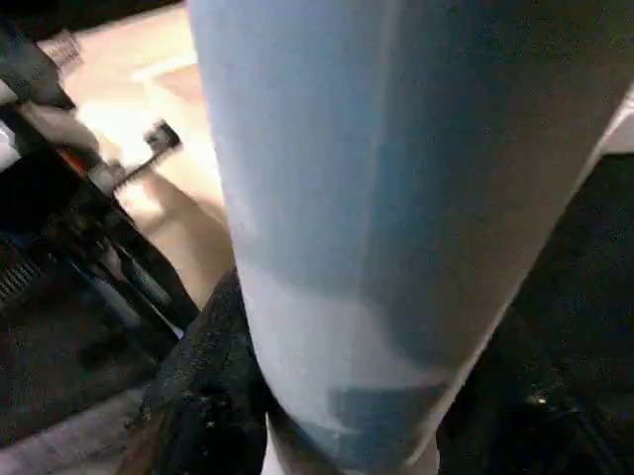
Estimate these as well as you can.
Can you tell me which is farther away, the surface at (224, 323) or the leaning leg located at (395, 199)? The surface at (224, 323)
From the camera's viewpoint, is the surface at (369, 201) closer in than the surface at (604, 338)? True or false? True
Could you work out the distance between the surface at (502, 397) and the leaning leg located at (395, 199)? 2.1 inches
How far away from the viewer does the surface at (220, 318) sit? 3.2 inches
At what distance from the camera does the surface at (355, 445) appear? 3.0 inches
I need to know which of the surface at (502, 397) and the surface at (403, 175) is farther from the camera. The surface at (502, 397)
